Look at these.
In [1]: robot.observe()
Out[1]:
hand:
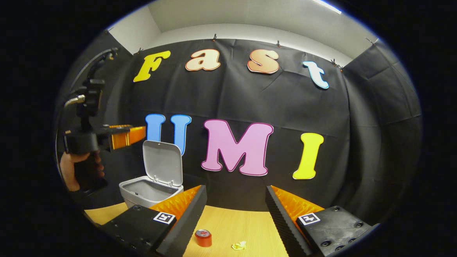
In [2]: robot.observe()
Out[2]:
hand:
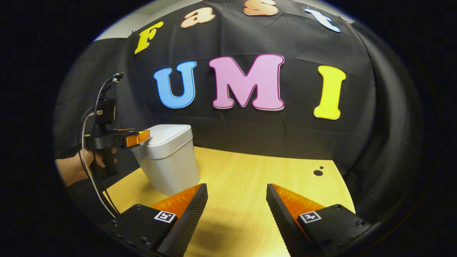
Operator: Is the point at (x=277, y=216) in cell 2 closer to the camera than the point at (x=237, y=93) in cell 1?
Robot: Yes
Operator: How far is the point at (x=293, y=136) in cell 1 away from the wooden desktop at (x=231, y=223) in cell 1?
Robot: Approx. 57.5 centimetres
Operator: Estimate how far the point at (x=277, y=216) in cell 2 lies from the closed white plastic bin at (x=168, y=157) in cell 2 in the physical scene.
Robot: Approx. 29.7 centimetres
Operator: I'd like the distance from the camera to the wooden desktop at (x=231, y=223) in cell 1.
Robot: Approx. 43.7 centimetres
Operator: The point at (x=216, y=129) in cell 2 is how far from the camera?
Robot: Approx. 65.2 centimetres
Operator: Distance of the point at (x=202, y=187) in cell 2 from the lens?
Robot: Approx. 13.1 centimetres
